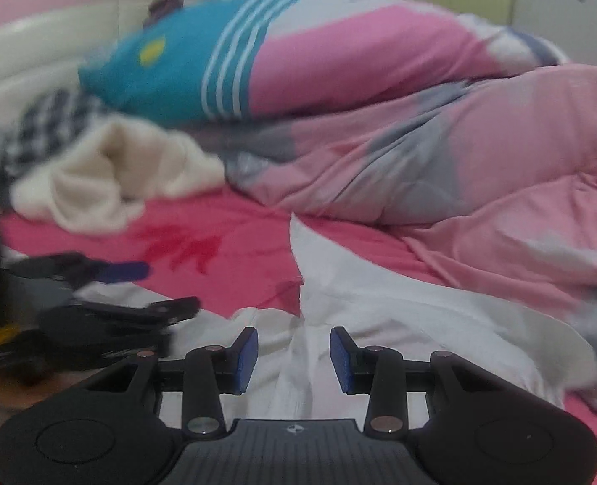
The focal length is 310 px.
Q1. Camera distance of the point at column 194, row 108?
A. 41.3 cm B. 21.9 cm
A1. A. 41.3 cm

Q2. Quick one: depth of the white shirt at column 382, row 308?
A. 27.7 cm B. 42.9 cm C. 66.5 cm
A2. A. 27.7 cm

Q3. the depth at the point at column 478, row 465?
A. 5.2 cm B. 3.7 cm C. 2.7 cm
A3. B. 3.7 cm

Q4. which is nearer, the point at column 483, row 336 or the point at column 490, row 186
A. the point at column 483, row 336 B. the point at column 490, row 186
A4. A. the point at column 483, row 336

Q5. In this picture, how far from the camera is the point at column 220, row 61?
A. 10.3 cm B. 5.3 cm C. 20.0 cm D. 38.7 cm
A5. D. 38.7 cm

Q6. Depth to the point at column 234, row 139, please.
A. 21.0 cm B. 43.5 cm
A6. B. 43.5 cm

Q7. What depth would a depth sensor at the camera report for the point at column 168, row 212?
A. 40.3 cm B. 156.2 cm C. 307.6 cm D. 79.3 cm
A7. A. 40.3 cm

